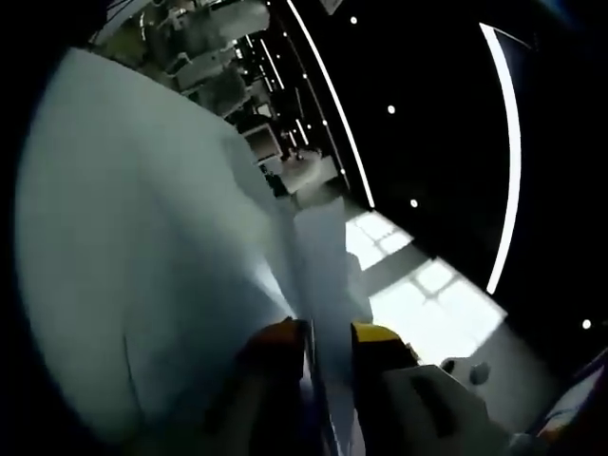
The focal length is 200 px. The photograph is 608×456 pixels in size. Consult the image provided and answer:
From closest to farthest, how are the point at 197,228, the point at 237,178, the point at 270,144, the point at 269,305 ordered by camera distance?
the point at 197,228 < the point at 269,305 < the point at 237,178 < the point at 270,144

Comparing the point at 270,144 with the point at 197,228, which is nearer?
the point at 197,228

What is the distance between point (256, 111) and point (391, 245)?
3.433 meters

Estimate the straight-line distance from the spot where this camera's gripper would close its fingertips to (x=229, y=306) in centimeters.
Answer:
8.1

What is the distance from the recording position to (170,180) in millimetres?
130

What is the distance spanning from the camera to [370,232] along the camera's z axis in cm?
448.4

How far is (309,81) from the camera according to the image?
4.302 meters

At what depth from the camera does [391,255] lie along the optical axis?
3.675 meters

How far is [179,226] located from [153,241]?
0.038 metres

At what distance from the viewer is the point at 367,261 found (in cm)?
376.1

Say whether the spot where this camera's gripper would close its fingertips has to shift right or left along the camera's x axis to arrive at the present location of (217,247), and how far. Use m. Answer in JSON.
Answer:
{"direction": "left", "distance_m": 0.100}

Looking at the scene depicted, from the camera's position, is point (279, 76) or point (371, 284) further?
point (279, 76)

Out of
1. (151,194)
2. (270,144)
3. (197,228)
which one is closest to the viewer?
(151,194)

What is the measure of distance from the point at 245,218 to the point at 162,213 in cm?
23.2

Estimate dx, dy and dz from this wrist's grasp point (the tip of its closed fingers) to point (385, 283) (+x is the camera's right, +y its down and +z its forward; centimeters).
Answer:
(107.2, 88.1, 306.7)

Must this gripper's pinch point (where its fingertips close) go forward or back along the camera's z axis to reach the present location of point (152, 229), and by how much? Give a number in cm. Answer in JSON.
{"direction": "back", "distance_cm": 3.5}

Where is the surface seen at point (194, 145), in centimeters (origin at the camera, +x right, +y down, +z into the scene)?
(-17.2, -11.1, 21.3)

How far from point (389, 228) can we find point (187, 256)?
14.931ft

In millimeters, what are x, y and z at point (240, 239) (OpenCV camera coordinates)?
(-112, 16, 262)

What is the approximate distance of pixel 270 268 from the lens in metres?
0.346

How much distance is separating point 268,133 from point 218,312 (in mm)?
2170

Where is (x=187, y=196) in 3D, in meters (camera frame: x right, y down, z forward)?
(-0.125, -0.030, 0.154)

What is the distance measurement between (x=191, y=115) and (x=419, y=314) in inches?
122.98

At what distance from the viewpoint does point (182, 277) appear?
10.5 cm

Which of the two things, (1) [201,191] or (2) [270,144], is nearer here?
(1) [201,191]

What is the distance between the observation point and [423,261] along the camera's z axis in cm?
324.8

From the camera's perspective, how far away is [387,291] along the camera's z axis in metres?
3.052
